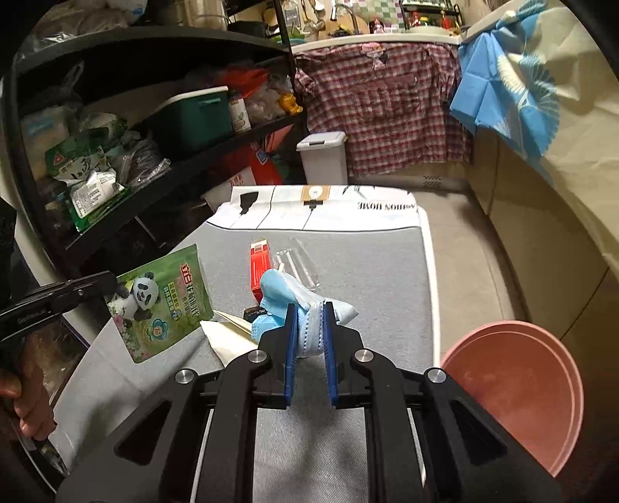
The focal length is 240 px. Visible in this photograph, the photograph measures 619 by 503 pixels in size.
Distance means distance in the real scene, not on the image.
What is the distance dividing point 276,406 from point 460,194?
4.317 feet

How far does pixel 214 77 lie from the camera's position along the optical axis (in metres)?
0.61

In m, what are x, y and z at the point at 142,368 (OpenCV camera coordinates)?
(-0.217, 0.148, 0.226)

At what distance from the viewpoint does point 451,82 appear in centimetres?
66.7

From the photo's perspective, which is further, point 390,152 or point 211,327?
point 390,152

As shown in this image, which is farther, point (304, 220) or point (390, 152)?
point (390, 152)

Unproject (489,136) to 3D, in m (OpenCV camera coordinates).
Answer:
(0.656, -0.431, 0.601)

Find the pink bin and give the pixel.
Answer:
[518,394]

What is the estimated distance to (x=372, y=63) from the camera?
77.9 centimetres

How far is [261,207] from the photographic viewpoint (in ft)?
1.66

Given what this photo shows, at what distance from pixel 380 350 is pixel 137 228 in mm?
614

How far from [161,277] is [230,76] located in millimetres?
781

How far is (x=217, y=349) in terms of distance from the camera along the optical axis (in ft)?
0.69

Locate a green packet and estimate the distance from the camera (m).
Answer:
(162, 302), 0.201 m

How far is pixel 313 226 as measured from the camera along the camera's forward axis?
1.375ft

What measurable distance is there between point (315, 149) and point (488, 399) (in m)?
0.99

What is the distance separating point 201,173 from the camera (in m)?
0.68

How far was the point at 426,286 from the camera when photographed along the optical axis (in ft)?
0.84

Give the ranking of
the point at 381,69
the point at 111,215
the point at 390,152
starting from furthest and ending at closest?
1. the point at 390,152
2. the point at 381,69
3. the point at 111,215

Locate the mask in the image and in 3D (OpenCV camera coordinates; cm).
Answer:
(305,305), at (-0.2, 2.9, 13.3)
